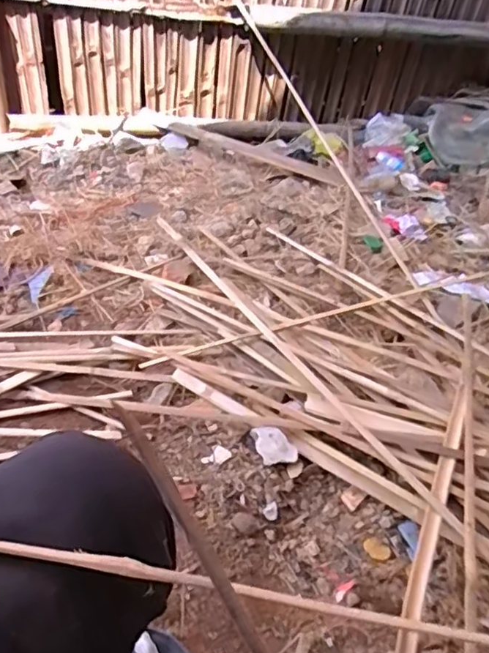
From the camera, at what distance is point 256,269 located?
1.271 m

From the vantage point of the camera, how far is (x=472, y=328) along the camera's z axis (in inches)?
47.08

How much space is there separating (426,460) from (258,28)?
116.9 cm

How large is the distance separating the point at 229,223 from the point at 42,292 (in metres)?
0.468

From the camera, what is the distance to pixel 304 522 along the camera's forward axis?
0.899 m

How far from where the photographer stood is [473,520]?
0.839 m

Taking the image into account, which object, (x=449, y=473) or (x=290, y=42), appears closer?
(x=449, y=473)

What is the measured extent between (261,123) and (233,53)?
0.209 m

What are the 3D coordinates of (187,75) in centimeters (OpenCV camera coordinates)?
(-16.0, -68.9, 156.0)

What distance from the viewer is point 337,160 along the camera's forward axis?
1.592 metres

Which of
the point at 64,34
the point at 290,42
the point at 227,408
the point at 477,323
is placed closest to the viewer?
the point at 227,408

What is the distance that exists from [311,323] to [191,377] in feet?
0.859

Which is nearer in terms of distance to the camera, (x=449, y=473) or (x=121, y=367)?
(x=449, y=473)

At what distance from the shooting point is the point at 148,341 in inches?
43.18

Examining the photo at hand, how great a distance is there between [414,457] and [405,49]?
1218 mm

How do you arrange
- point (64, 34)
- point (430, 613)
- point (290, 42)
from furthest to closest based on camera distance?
point (290, 42) → point (64, 34) → point (430, 613)

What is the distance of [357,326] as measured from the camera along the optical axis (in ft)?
3.775

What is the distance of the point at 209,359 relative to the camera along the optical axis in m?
1.062

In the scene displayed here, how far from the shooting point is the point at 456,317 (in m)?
1.211

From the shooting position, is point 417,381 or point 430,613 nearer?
point 430,613

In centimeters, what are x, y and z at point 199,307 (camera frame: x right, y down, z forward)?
(-9.4, -3.9, 115.8)

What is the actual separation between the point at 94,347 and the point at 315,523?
1.647ft

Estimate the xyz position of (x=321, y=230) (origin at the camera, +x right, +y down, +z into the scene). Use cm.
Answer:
(18.0, -22.8, 138.5)
